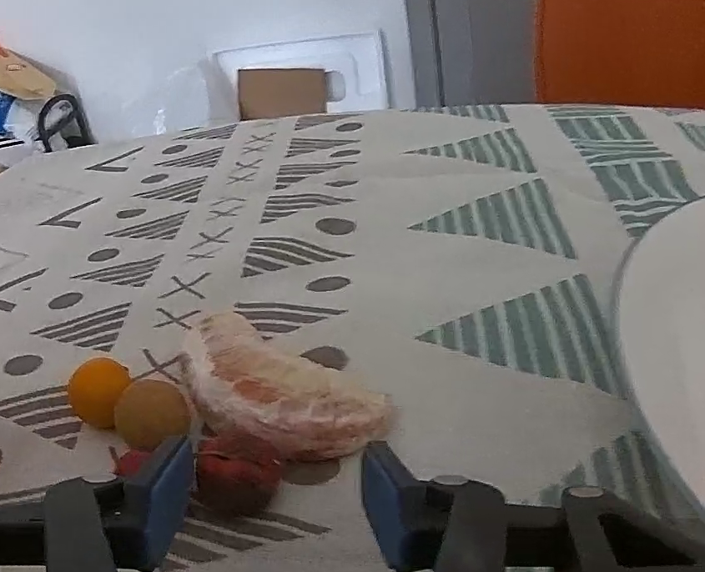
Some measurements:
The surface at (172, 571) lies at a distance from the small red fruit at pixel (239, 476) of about 3.5 centimetres.
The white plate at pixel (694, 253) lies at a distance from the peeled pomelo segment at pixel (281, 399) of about 15.6 centimetres.
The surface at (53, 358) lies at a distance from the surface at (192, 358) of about 7.3 centimetres.
